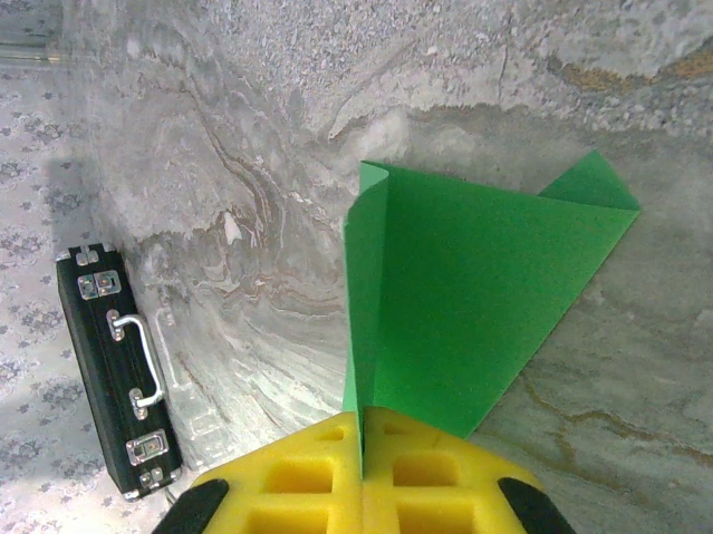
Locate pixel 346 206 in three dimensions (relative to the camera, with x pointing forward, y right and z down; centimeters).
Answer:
(15.5, -0.4, -2.1)

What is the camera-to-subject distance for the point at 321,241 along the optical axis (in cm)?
17.2

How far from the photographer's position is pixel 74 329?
1.667ft

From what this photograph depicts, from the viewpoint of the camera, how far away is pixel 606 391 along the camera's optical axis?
0.095 metres

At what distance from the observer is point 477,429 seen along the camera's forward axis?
0.129 meters

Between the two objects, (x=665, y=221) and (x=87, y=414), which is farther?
(x=87, y=414)

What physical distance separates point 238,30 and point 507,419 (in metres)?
0.185

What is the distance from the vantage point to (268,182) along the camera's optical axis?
0.196 metres

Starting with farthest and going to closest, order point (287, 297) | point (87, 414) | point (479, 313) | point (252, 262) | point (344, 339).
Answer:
point (87, 414)
point (252, 262)
point (287, 297)
point (344, 339)
point (479, 313)

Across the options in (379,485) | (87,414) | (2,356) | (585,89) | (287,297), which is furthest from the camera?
(87,414)

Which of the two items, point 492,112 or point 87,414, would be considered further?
point 87,414

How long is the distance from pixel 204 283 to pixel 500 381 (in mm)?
236

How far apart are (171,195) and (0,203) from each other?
507 millimetres

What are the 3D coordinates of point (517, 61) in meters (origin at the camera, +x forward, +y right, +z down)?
(0.095, 0.035, -0.045)

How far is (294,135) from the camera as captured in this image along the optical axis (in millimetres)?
172

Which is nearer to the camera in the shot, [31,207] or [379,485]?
[379,485]

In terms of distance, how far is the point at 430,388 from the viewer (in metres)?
0.129

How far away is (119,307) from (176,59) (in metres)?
0.359

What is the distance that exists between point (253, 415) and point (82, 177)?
23.15 inches

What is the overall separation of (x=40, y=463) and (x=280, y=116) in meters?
0.700

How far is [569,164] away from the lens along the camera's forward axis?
0.297 ft

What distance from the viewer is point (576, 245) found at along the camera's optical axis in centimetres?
9.1

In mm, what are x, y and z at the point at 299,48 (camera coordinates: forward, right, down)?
(156, -20, -78)
